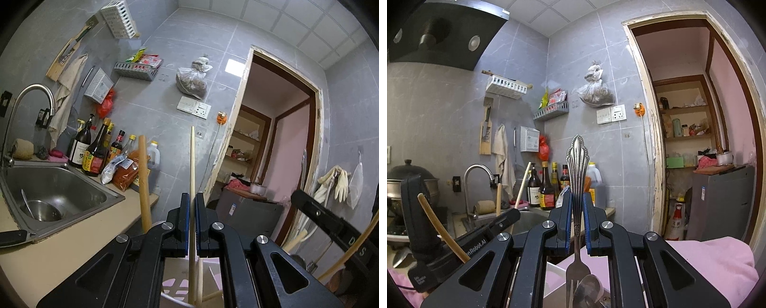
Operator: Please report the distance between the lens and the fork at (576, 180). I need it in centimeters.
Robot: around 11.9 cm
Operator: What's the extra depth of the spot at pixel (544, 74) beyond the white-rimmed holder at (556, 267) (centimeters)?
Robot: around 95.1 cm
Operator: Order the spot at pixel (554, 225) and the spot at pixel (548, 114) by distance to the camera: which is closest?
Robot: the spot at pixel (554, 225)
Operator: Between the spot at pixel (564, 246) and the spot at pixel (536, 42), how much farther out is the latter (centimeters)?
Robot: around 95.4 cm
